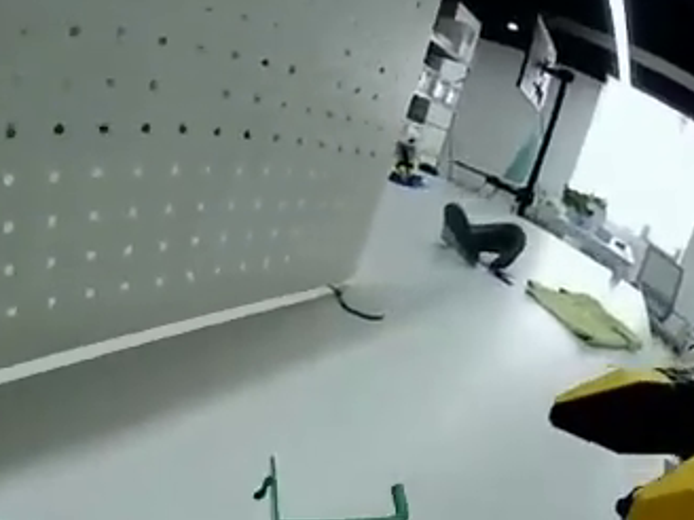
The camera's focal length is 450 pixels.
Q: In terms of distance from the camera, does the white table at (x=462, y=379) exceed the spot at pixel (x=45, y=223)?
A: yep
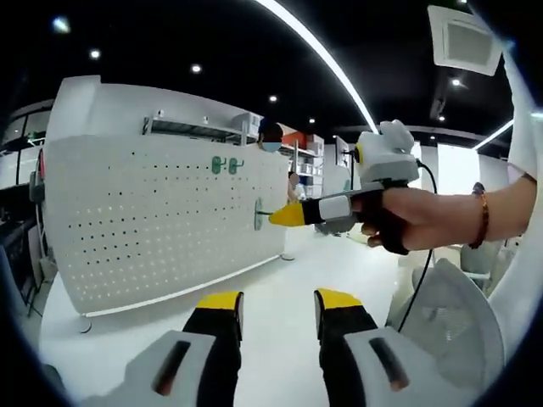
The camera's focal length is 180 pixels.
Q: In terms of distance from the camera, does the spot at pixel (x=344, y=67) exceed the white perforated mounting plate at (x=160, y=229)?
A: yep
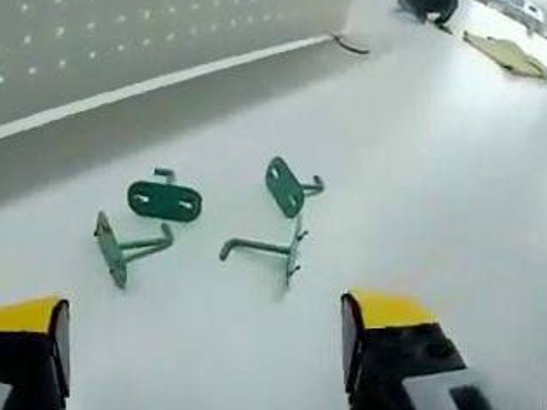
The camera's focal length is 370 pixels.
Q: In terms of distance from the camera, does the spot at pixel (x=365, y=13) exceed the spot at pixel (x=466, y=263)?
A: yep
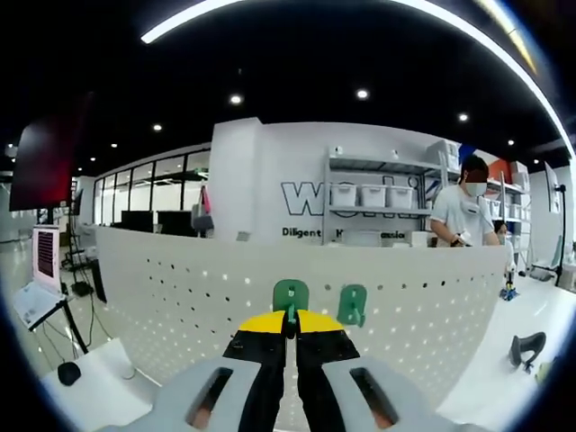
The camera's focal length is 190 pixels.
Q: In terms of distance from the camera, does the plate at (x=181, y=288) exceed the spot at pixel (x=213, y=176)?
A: nope
